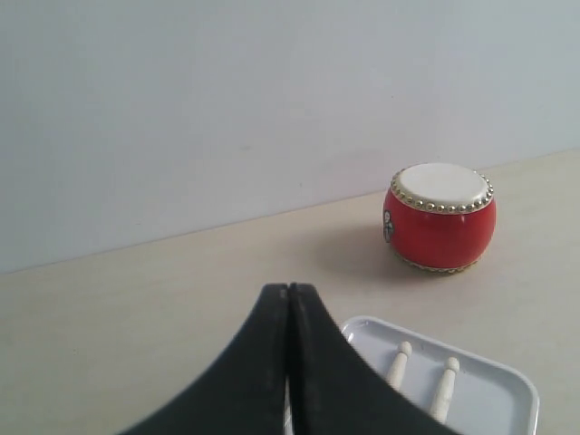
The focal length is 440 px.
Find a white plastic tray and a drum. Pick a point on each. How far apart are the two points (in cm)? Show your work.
White plastic tray: pixel (494, 401), depth ~ 41.5 cm
Drum: pixel (439, 204), depth ~ 53.4 cm
Difference across the image ~ 18.0 cm
Depth difference = 53.4 - 41.5 = 11.9 cm
Straight-line distance = sqrt(difference across the image**2 + depth difference**2) = sqrt(18.0**2 + 11.9**2) = 21.6 cm
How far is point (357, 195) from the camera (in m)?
0.77
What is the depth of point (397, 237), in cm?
57.9
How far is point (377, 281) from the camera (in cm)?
57.3
